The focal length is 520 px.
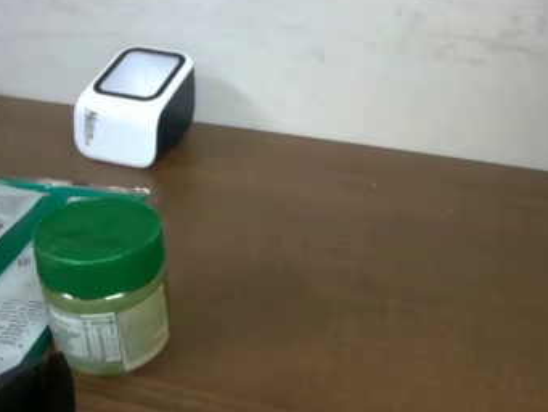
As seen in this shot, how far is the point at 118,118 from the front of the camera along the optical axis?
517 mm

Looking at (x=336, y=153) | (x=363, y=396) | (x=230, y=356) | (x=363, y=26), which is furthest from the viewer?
(x=336, y=153)

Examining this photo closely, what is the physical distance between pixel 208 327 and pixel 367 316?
109 millimetres

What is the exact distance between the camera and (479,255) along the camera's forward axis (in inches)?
16.90

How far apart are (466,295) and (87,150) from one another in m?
0.39

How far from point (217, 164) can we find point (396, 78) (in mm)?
219

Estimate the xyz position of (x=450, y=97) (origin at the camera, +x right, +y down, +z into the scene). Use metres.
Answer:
(0.198, -0.121, 0.567)

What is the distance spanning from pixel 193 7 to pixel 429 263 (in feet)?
1.25

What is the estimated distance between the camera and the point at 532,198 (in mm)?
524

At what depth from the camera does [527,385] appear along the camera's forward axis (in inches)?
12.20

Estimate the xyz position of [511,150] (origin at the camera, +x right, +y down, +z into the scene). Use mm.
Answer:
(275, -64, 580)

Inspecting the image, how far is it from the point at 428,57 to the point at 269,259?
0.980 ft

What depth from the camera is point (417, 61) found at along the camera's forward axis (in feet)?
1.82

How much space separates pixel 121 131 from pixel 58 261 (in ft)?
0.91

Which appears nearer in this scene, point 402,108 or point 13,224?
point 13,224

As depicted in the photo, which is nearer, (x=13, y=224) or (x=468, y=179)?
(x=13, y=224)

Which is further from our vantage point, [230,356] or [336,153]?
[336,153]

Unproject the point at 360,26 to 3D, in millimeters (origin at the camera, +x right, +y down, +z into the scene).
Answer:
(94, -193, 552)

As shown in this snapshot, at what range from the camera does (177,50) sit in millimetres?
613

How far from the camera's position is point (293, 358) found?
0.33 m

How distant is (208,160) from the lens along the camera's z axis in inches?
22.14

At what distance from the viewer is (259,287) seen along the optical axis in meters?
0.38

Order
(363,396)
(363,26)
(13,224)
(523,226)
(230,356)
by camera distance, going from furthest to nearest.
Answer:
(363,26), (523,226), (13,224), (230,356), (363,396)
